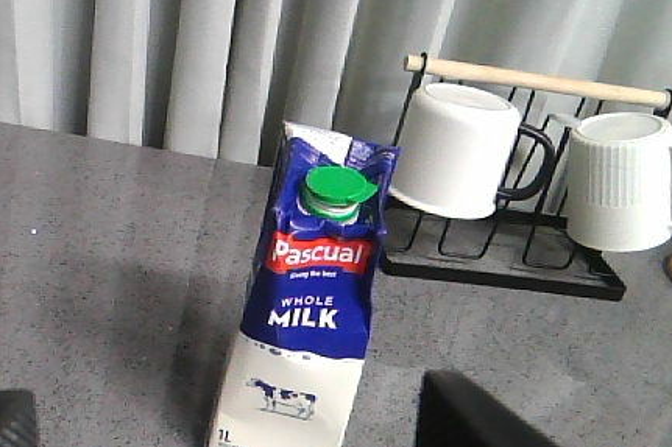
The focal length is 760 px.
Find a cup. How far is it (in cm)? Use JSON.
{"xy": [460, 131], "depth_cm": 59.5}
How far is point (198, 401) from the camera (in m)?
0.503
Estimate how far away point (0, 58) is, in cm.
76.3
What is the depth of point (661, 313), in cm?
70.0
